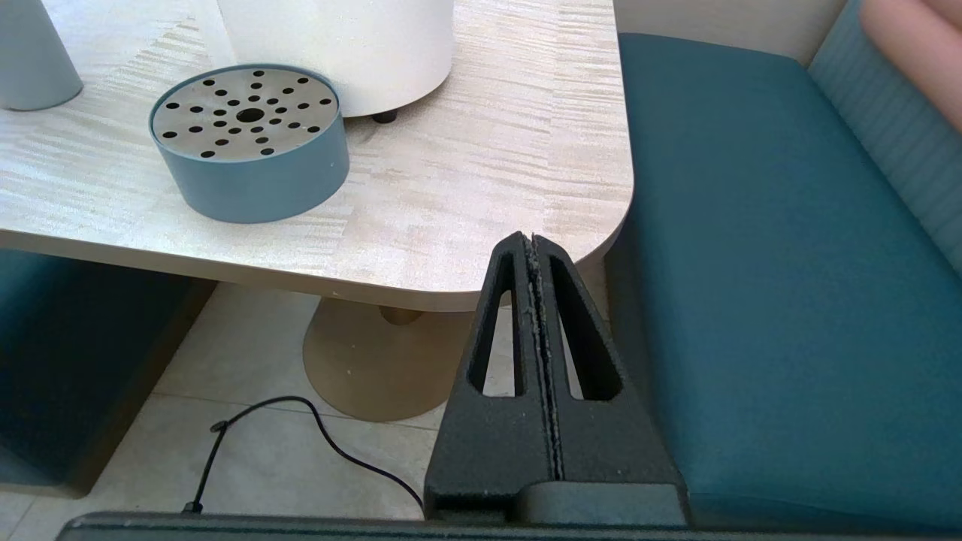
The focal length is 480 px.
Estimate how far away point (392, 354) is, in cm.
110.7
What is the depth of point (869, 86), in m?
0.99
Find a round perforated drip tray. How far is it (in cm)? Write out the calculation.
Position in the image: (242, 115)
Opposite edges: (154, 116), (338, 111)
Apparent size = sqrt((338 - 154)**2 + (116 - 111)**2) = 184 px
Real size ~ 11.6 cm
Depth = focal length * real size / apparent size = 480 * 11.6 / 184 = 30.3 cm
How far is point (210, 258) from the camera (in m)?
0.29
